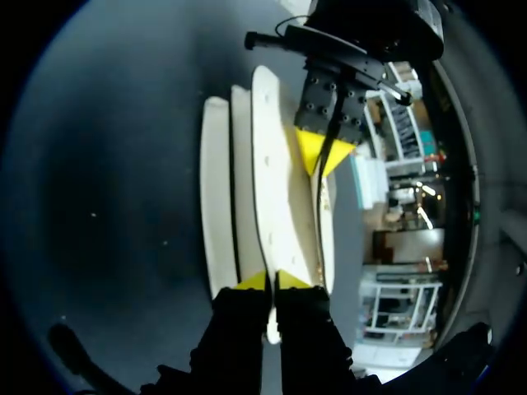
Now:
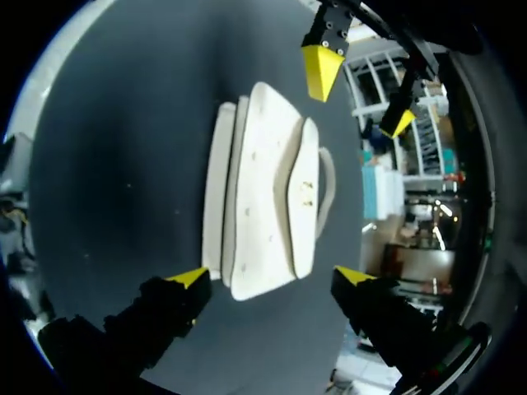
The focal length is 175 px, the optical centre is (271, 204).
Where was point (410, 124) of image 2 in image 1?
[385, 112]
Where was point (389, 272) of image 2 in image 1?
[379, 259]
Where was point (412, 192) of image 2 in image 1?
[393, 177]
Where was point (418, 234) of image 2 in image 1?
[403, 217]
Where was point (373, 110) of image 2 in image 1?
hidden
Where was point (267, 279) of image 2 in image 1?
hidden
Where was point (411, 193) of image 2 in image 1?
[392, 179]
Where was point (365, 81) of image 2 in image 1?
hidden
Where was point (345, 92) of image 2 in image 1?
hidden
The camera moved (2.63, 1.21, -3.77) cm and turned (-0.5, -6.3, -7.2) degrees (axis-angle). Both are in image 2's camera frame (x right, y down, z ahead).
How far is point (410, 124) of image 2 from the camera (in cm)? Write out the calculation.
Match in image 1: (385, 112)
Lens distortion: too large to triangulate
Depth ≈ 185.2 cm
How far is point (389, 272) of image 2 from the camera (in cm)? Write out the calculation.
Match in image 1: (379, 259)
Lens distortion: too large to triangulate
Depth ≈ 338.3 cm
